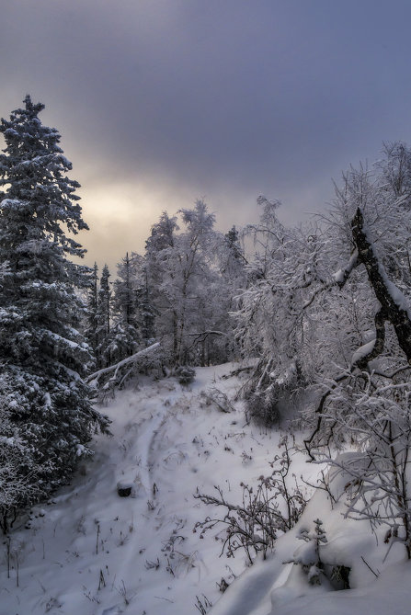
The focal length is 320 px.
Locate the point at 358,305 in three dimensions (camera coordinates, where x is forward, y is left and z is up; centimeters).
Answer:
(584, -270, 3)

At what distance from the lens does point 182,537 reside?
22.7 ft

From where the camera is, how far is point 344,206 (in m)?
4.27

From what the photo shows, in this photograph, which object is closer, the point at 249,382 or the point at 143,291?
the point at 249,382

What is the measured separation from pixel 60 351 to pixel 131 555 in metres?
5.33

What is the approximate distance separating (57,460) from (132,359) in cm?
769

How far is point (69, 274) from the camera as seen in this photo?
967 cm

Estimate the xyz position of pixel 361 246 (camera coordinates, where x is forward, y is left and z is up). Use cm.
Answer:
(379, -179, 69)

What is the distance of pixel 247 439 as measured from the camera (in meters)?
10.8

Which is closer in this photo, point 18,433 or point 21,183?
point 18,433

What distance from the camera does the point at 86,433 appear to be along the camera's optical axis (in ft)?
31.6

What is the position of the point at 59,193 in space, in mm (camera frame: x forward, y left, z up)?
(9477, 4363, 3386)

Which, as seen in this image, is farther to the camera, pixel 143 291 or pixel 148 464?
pixel 143 291

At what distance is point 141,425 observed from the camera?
41.0ft

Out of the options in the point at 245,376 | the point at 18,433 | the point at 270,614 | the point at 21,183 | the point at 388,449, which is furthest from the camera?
the point at 245,376

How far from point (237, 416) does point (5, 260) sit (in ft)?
31.1

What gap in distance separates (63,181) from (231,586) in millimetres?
10345

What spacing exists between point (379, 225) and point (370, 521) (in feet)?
10.5

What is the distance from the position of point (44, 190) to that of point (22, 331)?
4.02 meters

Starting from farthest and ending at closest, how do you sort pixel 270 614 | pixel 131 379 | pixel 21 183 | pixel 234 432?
pixel 131 379
pixel 234 432
pixel 21 183
pixel 270 614

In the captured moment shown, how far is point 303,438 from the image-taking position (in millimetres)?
9791

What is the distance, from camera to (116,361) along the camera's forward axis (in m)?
20.5

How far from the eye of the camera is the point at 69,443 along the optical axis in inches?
347
